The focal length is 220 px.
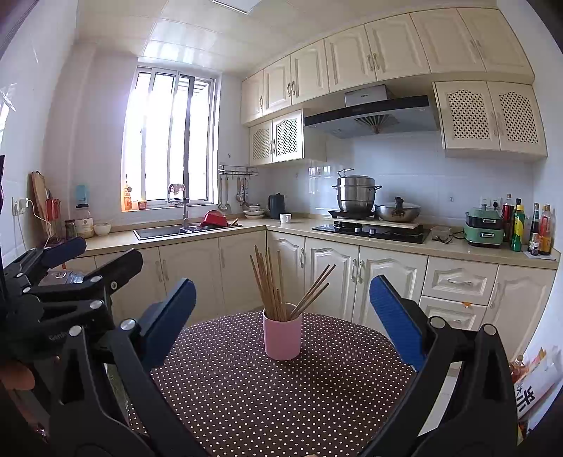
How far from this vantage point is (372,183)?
125.5cm

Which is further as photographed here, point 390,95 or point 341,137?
point 341,137

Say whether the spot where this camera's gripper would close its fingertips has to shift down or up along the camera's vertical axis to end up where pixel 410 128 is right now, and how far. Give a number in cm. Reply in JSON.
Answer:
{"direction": "up", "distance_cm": 62.5}

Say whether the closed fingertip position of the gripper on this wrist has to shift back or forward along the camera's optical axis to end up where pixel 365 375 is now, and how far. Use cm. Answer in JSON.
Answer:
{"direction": "forward", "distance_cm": 18.6}

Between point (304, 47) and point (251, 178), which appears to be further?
point (251, 178)

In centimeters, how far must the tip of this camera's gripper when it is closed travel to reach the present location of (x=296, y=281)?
138.9

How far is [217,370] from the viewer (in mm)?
348

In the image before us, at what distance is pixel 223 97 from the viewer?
5.975 feet

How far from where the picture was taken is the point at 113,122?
1.111 metres

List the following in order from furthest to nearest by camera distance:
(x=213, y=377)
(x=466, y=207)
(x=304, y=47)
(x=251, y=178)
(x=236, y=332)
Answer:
(x=251, y=178) > (x=304, y=47) > (x=466, y=207) > (x=236, y=332) > (x=213, y=377)

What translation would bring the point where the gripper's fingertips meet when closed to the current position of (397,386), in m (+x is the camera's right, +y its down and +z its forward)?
(0.205, 0.267, 0.136)

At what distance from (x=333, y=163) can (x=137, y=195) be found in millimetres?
1597

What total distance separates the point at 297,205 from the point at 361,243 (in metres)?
1.033

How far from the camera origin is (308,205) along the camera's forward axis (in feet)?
6.359

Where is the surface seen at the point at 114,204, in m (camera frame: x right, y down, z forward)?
(-1.199, -0.109, 1.202)

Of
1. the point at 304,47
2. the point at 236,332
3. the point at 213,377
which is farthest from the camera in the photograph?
the point at 304,47

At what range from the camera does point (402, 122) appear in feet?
3.516

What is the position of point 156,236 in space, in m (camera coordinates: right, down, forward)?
(-0.751, 0.099, 1.126)

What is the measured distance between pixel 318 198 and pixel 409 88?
1168 millimetres

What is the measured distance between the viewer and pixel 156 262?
1.081 m

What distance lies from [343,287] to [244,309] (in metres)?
0.802

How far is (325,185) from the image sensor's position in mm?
1792

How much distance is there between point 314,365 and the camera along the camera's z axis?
1.207 feet

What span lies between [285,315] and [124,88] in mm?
1861

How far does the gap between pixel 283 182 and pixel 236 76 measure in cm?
122.0

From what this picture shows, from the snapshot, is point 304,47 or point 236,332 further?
point 304,47

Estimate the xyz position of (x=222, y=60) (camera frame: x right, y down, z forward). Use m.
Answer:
(-0.544, -1.420, 1.513)
